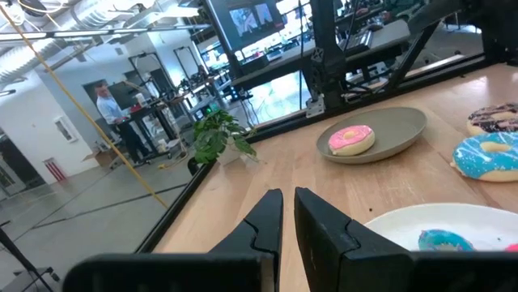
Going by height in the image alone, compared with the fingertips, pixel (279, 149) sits higher.
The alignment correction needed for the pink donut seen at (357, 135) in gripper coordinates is 159 mm to the right and 80 mm down.
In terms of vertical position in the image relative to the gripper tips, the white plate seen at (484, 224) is further down.
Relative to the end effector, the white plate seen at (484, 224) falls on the right.
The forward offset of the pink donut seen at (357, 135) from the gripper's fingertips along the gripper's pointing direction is 349 mm.
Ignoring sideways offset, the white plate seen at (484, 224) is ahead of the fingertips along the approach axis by 111 mm.
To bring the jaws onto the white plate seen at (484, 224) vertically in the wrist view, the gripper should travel 95 mm down.
